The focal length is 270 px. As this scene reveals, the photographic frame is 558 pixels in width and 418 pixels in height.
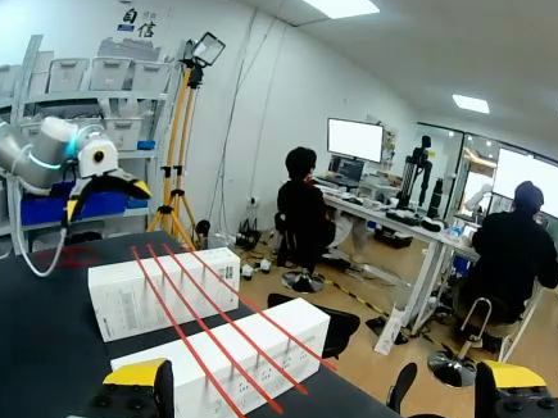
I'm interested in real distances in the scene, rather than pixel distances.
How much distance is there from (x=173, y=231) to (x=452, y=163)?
542.5cm

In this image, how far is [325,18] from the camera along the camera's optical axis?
8.106 ft

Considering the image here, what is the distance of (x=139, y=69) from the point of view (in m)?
1.561

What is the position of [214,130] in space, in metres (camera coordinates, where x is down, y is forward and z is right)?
(-0.813, 2.651, -0.671)

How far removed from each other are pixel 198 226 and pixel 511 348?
8.202ft

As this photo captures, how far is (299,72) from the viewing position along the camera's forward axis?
3090 millimetres

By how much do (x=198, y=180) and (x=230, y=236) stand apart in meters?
0.732

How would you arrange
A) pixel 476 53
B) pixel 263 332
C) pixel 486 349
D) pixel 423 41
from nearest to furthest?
pixel 263 332, pixel 486 349, pixel 476 53, pixel 423 41

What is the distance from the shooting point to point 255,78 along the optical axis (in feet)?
9.071

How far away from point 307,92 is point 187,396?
11.565ft

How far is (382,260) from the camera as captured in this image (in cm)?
308.0

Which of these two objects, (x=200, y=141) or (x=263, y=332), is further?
(x=200, y=141)

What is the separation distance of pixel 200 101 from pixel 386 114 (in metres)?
3.505

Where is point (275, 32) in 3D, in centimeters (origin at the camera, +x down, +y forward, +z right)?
(-207.7, 269.4, -13.9)

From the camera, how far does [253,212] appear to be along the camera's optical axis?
320.7cm

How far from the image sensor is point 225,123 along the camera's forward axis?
270.9 cm

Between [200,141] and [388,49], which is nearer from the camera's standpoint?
[200,141]

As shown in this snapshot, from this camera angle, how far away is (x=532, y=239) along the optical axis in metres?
0.865

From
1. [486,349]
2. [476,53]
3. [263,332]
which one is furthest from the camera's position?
[476,53]

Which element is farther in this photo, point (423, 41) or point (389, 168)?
point (389, 168)

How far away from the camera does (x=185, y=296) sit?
1.424ft

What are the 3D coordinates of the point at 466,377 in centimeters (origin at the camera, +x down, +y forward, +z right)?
(103.6, 113.7, 114.6)

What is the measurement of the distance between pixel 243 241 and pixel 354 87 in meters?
2.876
